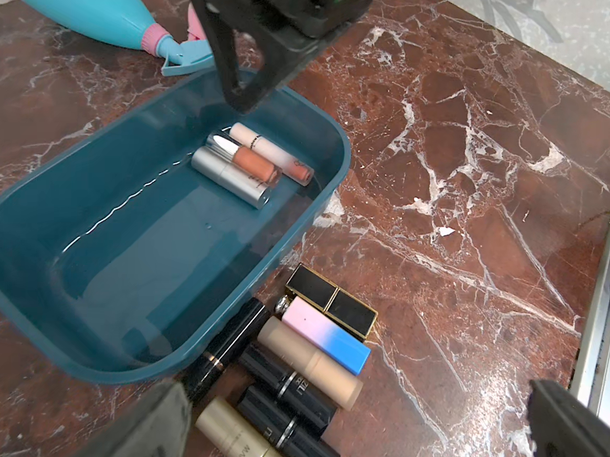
[request] The brown gloss tube at (x=333, y=380) is on the left or the right of the end effector?
[reply] left
[request] Determine the axial distance between the fingertips and the brown gloss tube at (x=333, y=380). Answer in inches.
[reply] approx. 4.3 in
